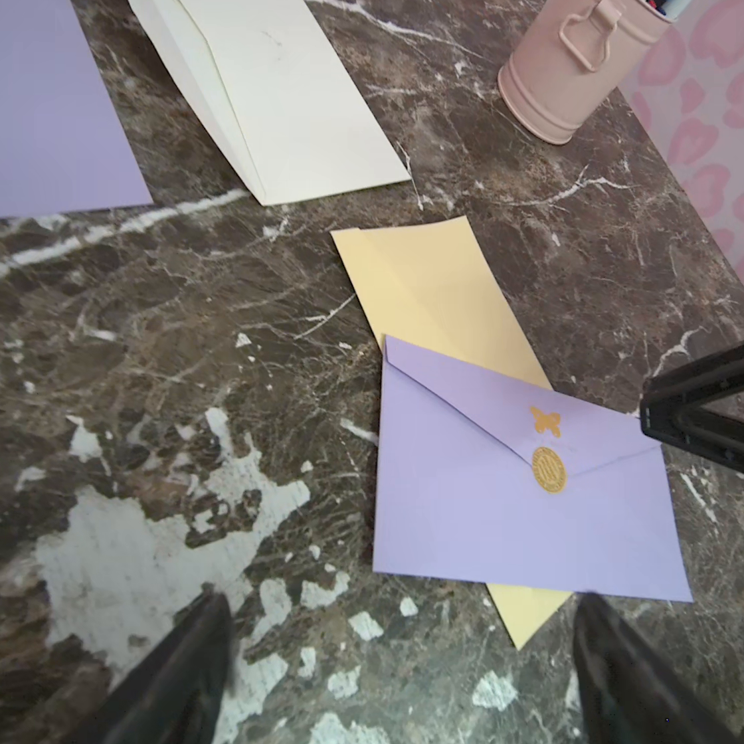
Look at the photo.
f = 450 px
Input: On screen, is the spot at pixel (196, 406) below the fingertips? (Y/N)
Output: N
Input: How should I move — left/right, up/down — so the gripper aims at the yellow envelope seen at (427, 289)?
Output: Right: 0.6 in / up: 0.1 in
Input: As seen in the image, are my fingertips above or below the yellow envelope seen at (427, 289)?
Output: Below
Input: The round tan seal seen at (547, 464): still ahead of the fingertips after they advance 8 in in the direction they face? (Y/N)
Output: N
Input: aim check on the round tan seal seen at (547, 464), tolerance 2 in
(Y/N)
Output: N
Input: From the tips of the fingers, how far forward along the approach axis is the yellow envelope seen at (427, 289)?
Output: Roughly 7.9 in
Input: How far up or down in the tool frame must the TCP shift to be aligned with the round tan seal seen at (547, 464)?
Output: Down: 3.1 in
